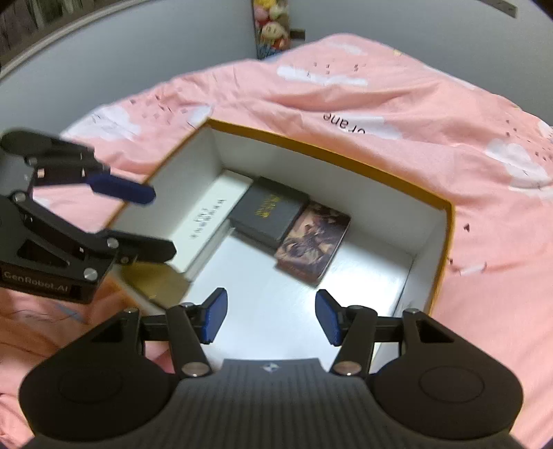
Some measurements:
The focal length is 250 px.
camera range to the long white box seen at x=211, y=214: 316 millimeters
the picture-printed box seen at x=313, y=238 depth value: 289 millimeters
pixel x=405, y=296 depth estimate: 238 millimeters
pixel x=139, y=252 compared to pixel x=199, y=43, nearer: Pixel x=139, y=252
pixel x=199, y=43 distance from the picture-printed box seen at x=313, y=238: 1598 millimeters
pixel x=265, y=344 distance from viewpoint: 254 millimeters
pixel x=410, y=218 camera range: 235 millimeters
depth of pixel x=390, y=126: 391 millimeters
